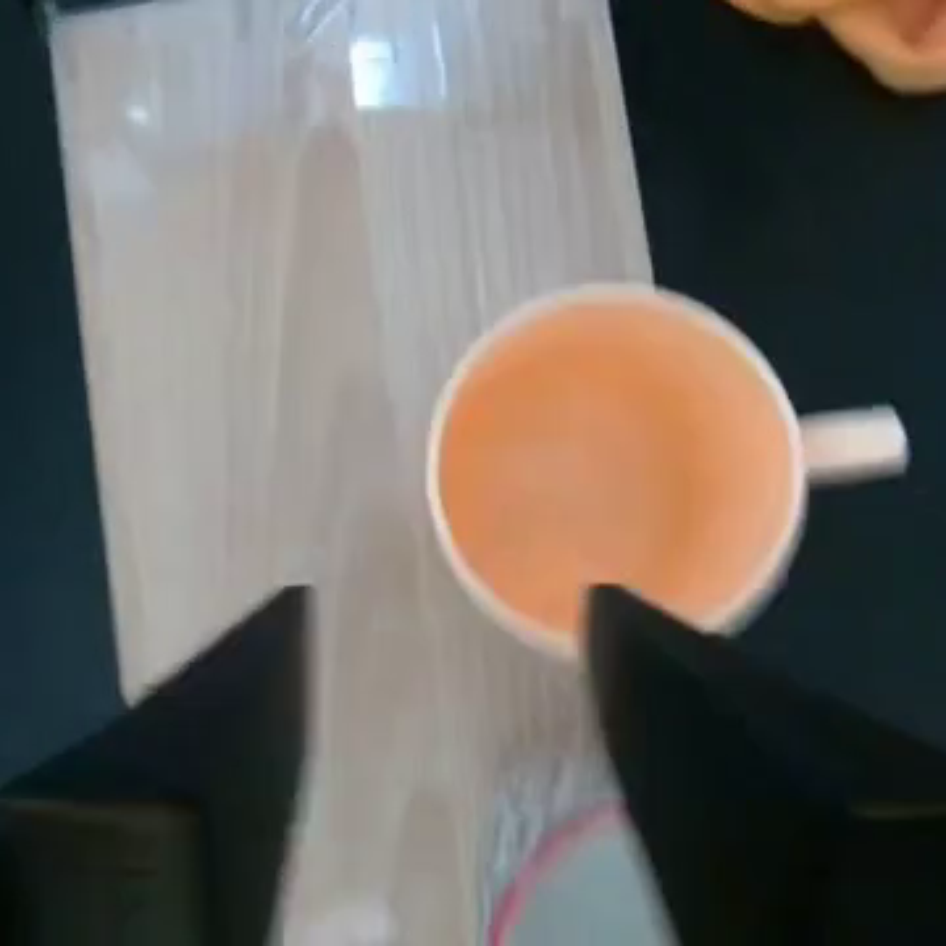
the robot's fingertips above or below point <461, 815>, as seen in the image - above
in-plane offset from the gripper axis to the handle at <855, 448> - right by 168 millimetres / down by 40 millimetres
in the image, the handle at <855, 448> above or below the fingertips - above
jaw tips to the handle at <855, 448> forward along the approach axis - 204 millimetres
